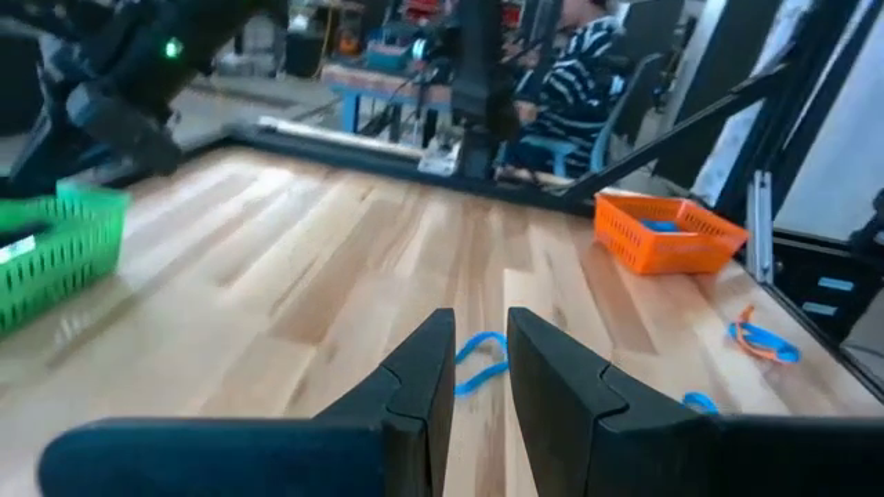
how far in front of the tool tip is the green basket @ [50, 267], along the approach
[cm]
The green basket @ [50, 267] is 16.6 cm ahead.
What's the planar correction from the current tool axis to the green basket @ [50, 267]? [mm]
Move 264 mm left and 50 mm down.
